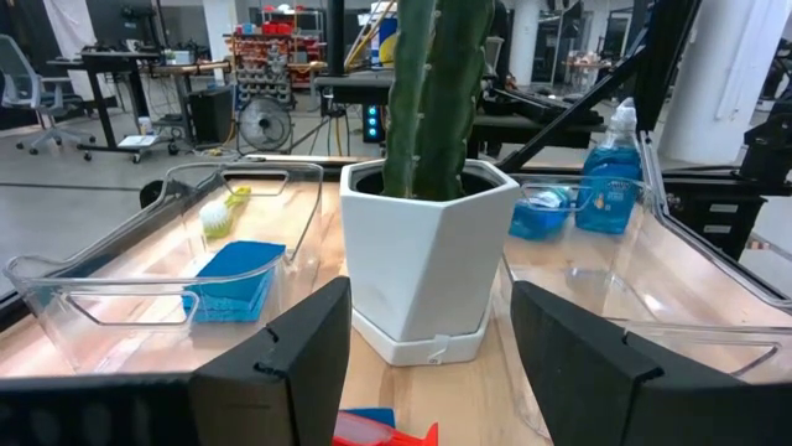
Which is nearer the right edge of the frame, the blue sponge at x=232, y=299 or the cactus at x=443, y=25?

The cactus

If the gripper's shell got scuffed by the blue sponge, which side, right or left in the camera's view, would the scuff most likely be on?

Left

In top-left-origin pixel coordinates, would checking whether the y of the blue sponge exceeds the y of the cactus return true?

Yes

